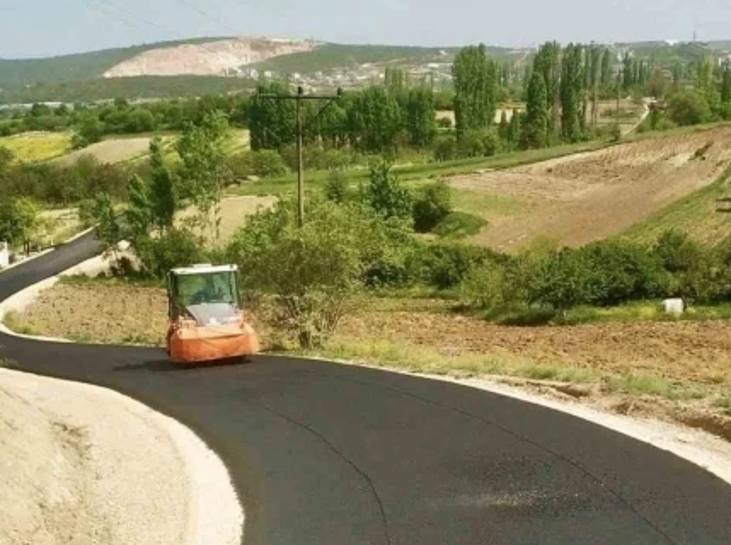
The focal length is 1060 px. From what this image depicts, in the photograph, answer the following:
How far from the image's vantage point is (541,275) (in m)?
49.6

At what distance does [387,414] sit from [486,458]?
382cm

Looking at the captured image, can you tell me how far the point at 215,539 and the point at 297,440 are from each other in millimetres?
4639

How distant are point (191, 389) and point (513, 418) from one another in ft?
27.6

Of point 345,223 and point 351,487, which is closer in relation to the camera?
point 351,487

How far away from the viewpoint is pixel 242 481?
11983 mm

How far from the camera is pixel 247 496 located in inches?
440

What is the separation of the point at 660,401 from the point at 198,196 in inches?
2371

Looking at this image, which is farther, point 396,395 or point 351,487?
point 396,395

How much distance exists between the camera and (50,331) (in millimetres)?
48231

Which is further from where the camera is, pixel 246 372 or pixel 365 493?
pixel 246 372

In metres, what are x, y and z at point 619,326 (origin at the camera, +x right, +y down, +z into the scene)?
(9.90, 2.08, 40.90)

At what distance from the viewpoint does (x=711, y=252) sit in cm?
5312

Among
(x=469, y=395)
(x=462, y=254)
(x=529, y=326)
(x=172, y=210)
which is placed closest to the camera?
(x=469, y=395)

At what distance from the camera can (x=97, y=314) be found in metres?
55.0

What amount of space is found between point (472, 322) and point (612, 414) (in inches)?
1282

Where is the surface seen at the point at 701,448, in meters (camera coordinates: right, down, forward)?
(3.92, 2.06, 12.13)

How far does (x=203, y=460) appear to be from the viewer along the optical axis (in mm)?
13333

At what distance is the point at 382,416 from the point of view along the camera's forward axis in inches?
613

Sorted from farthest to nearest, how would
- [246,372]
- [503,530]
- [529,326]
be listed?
[529,326] → [246,372] → [503,530]

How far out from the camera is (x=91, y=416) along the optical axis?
17.6m

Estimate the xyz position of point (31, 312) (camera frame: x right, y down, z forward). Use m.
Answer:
(-17.60, 2.15, 57.01)

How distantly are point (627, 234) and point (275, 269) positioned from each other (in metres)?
47.1
